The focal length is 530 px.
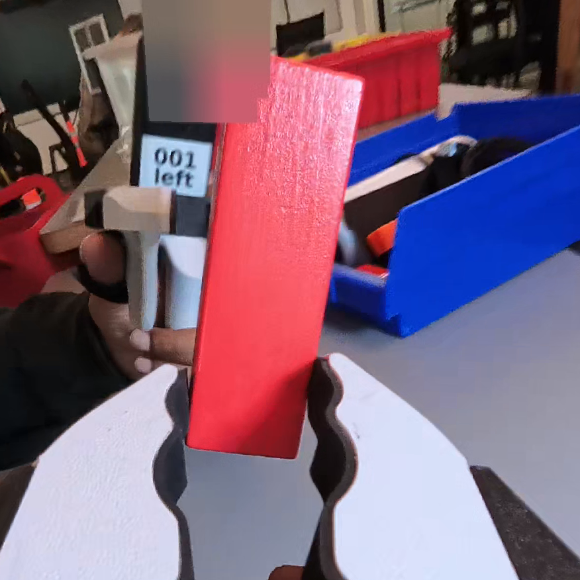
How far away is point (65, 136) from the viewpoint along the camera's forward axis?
13.181 feet

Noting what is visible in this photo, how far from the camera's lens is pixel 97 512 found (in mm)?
76

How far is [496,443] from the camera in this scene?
29.2 cm

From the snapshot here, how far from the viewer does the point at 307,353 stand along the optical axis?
0.13 metres

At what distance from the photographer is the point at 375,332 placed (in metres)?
0.44

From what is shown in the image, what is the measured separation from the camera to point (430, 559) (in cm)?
7.0

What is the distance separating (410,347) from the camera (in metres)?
0.40

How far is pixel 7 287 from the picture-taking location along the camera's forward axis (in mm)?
815

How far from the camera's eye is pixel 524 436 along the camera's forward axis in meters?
0.29
